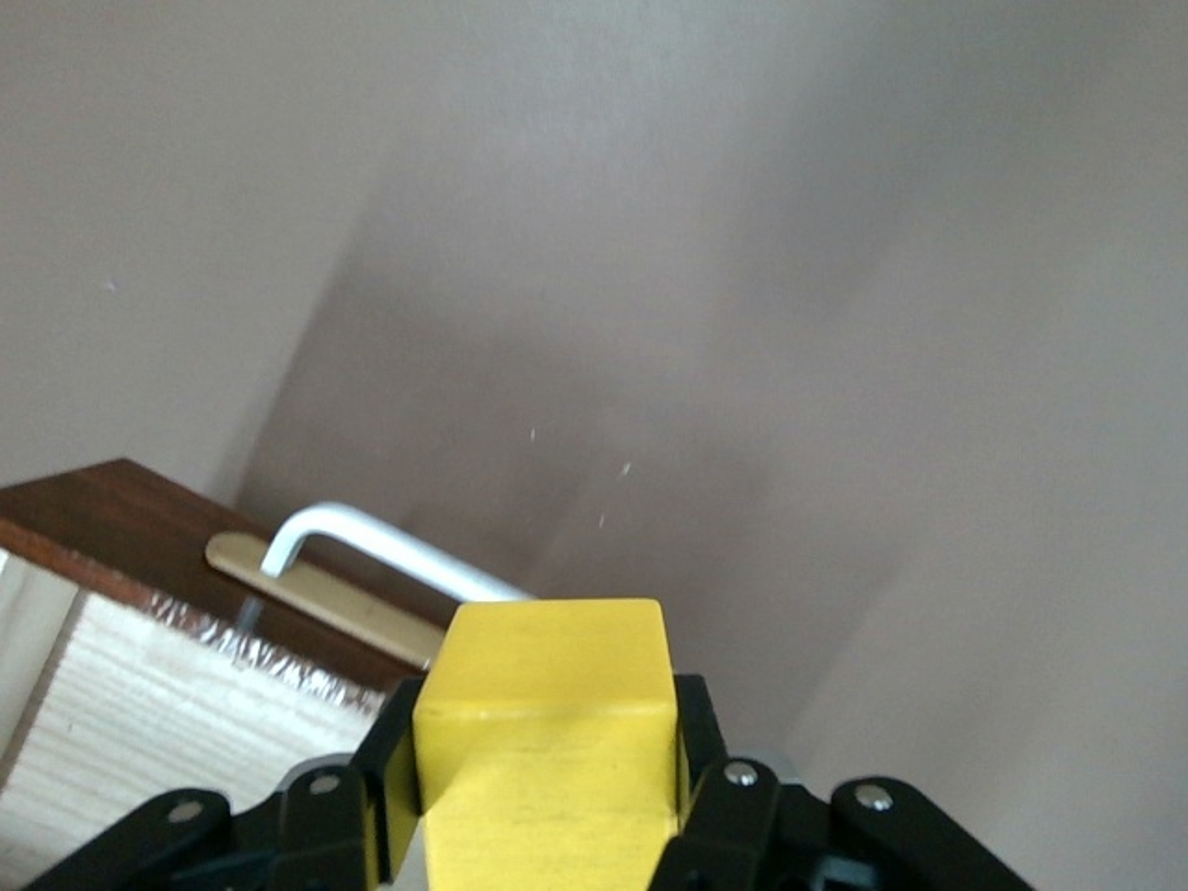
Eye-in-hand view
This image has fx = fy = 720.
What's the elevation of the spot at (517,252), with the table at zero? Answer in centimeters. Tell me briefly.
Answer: The spot at (517,252) is 0.0 centimeters above the table.
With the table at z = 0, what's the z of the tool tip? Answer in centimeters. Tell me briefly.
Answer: The fingertips are 24.0 centimeters off the table.
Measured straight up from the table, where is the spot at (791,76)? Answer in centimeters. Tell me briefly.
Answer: Measured up from the table, the spot at (791,76) is at 0.0 centimeters.
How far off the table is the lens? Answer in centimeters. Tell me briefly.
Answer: The lens's height over the table is 38.7 centimeters.
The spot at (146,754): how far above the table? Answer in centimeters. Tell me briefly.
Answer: Measured up from the table, the spot at (146,754) is at 12.1 centimeters.
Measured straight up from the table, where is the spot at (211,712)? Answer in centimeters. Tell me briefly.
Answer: The spot at (211,712) is 12.0 centimeters above the table.
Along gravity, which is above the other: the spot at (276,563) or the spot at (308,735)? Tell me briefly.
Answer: The one that's higher is the spot at (276,563).
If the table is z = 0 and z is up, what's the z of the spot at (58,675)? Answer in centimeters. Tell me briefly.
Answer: The spot at (58,675) is 12.0 centimeters above the table.
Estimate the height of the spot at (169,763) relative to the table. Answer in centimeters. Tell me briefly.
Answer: Relative to the table, the height of the spot at (169,763) is 12.1 centimeters.
